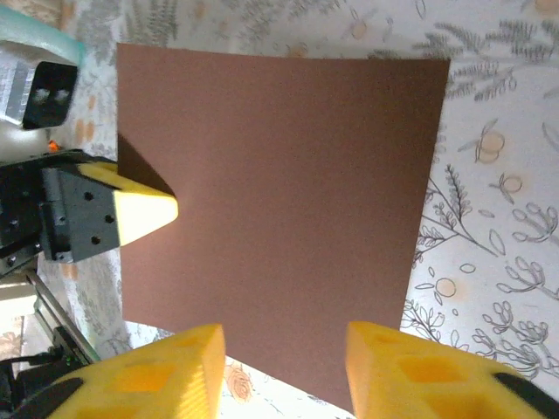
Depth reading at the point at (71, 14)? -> 21 in
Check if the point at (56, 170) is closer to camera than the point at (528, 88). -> no
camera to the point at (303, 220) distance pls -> 8 in
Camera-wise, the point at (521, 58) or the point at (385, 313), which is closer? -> the point at (521, 58)
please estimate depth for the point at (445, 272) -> 6 in
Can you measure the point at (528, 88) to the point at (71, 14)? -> 25 in
